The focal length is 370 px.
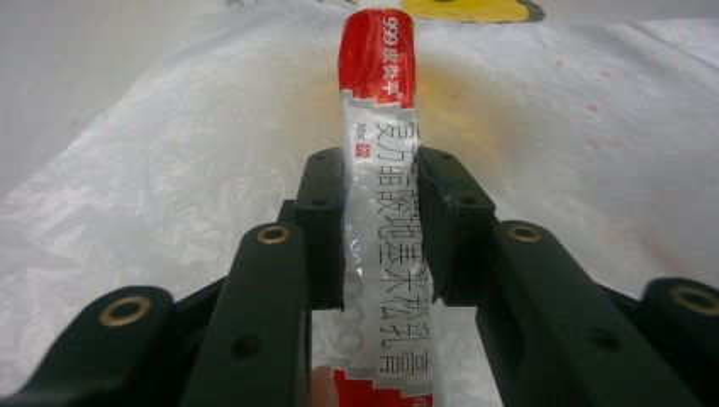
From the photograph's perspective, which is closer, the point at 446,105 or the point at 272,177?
the point at 272,177

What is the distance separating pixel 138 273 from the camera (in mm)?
128

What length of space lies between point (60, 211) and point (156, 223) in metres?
0.038

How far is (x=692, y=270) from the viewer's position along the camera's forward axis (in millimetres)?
140

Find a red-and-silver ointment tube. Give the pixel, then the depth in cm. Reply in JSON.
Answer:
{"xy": [382, 211], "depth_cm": 9.5}

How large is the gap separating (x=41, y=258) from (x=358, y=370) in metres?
0.121

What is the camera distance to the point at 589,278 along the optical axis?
64 mm

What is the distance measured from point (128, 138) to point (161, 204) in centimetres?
4.3

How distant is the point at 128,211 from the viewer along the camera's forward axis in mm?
142

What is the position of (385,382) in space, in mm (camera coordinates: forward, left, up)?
(89, -6, -43)

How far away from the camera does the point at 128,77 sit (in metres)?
0.187

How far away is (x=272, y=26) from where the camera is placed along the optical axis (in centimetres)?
21.8

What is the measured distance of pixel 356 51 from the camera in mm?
96

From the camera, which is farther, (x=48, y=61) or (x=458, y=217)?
(x=48, y=61)

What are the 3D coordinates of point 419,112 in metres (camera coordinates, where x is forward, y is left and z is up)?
(0.181, -0.029, 0.045)

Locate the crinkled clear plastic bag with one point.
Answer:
(153, 195)

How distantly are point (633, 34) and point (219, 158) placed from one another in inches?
10.34

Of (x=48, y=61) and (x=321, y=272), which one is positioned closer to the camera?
(x=321, y=272)

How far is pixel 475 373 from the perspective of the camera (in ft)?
0.379
